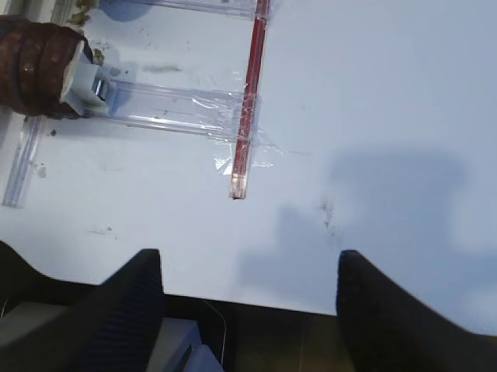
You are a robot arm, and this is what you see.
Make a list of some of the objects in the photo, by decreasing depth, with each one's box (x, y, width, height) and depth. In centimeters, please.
- clear plastic strip: [85, 81, 159, 60]; 30.7 cm
- red plastic strip: [231, 0, 39, 200]; 30.0 cm
- clear plastic strip: [2, 117, 41, 91]; 29.9 cm
- white plastic connector: [60, 41, 55, 74]; 26.1 cm
- brown ribbed cylinder: [0, 16, 92, 103]; 24.8 cm

